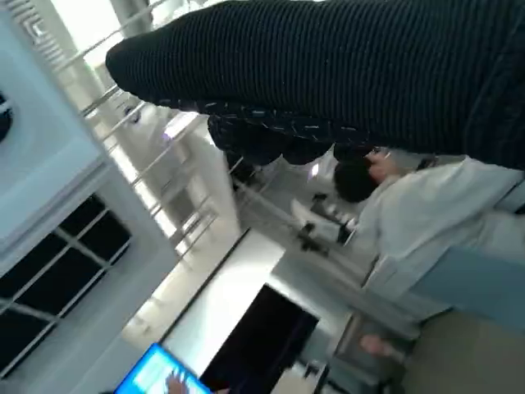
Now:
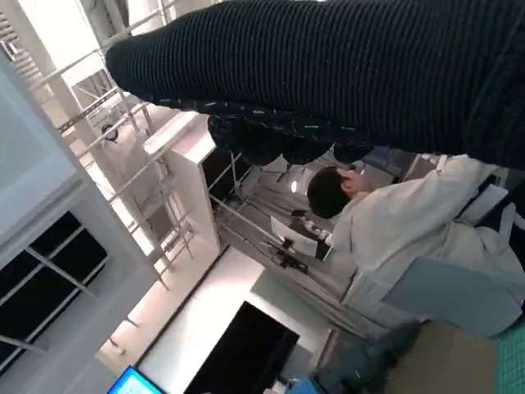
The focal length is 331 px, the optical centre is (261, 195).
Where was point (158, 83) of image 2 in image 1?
on the gripper
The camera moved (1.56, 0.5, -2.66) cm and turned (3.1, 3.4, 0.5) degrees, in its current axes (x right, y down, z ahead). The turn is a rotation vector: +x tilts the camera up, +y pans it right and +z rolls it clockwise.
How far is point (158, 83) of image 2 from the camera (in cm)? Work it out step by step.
Same point in image 1: it moves with the camera, so can't triangulate
Estimated depth ≈ 8.1 cm
